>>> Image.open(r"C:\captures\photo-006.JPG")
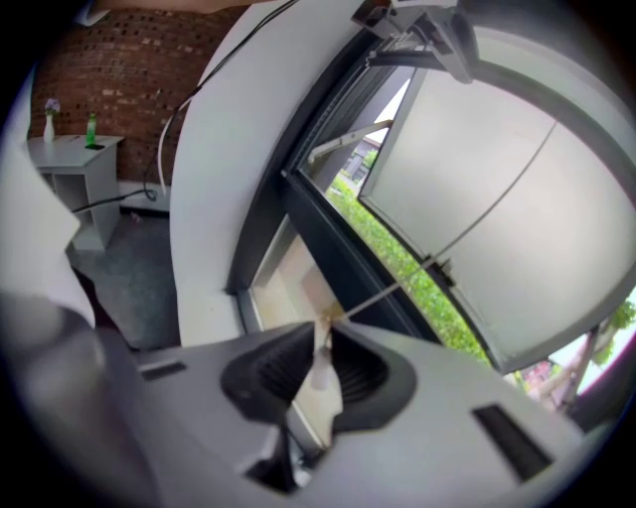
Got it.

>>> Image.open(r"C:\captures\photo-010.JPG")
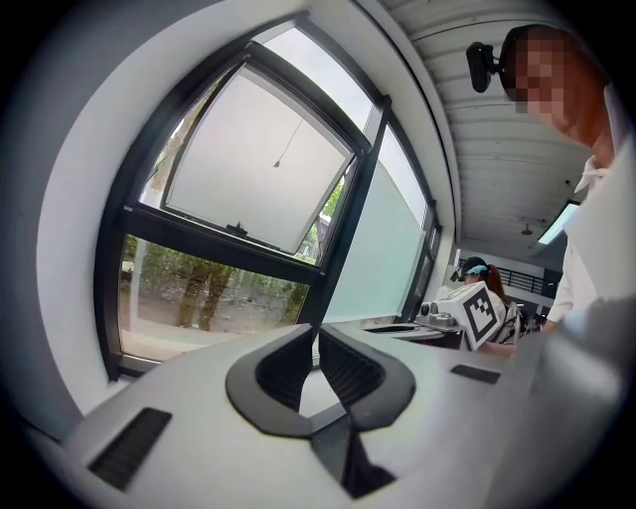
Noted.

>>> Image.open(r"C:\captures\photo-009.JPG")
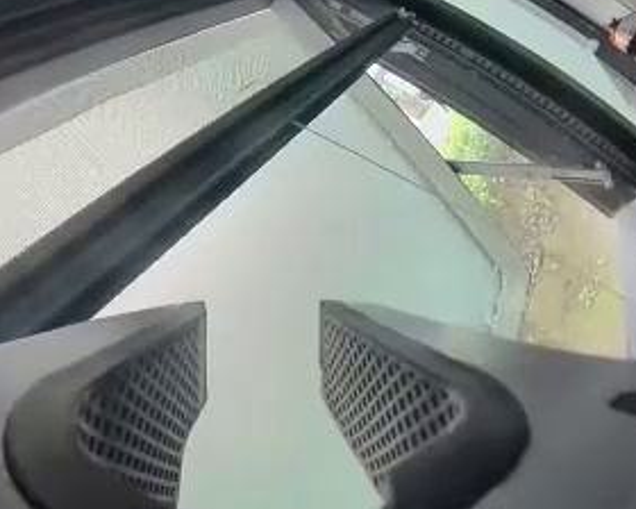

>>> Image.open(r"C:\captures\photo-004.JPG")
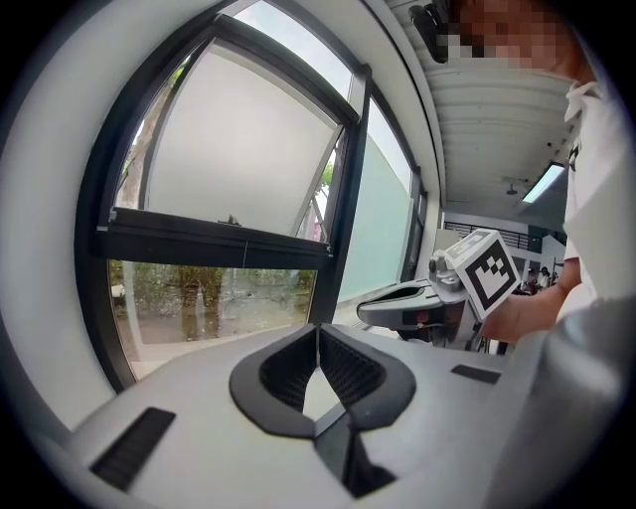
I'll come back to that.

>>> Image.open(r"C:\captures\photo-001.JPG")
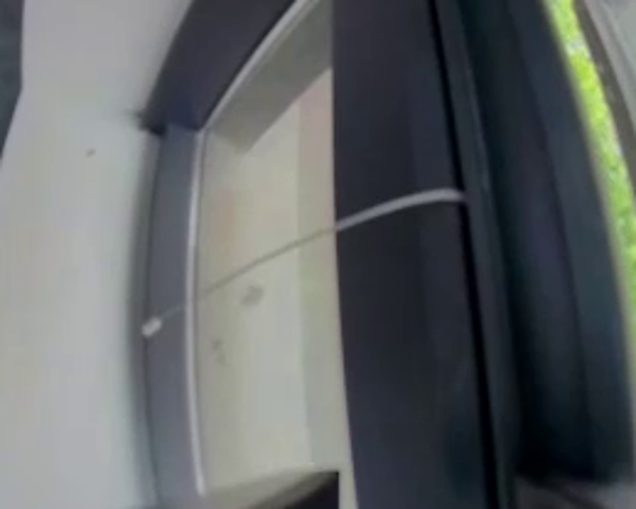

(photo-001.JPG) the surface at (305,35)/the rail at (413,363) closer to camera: the rail at (413,363)
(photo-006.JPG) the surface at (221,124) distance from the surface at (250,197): 230 mm
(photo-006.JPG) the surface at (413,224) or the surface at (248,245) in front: the surface at (413,224)
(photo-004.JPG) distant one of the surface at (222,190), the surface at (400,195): the surface at (400,195)
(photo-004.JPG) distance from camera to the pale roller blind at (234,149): 528 mm
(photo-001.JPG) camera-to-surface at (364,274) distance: 151 mm
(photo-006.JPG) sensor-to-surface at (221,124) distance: 249 mm
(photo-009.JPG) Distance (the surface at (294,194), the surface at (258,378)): 235 mm
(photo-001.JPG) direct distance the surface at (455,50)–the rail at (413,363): 122 mm
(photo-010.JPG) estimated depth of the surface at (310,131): 690 mm
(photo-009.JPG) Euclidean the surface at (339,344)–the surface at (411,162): 606 mm
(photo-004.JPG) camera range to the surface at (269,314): 782 mm
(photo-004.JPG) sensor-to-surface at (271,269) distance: 532 mm
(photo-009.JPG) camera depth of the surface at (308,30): 542 mm
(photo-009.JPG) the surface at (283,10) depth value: 529 mm
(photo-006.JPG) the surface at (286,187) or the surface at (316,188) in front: the surface at (316,188)
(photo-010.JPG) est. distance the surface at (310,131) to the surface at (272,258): 709 mm
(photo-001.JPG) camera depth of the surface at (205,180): 781 mm
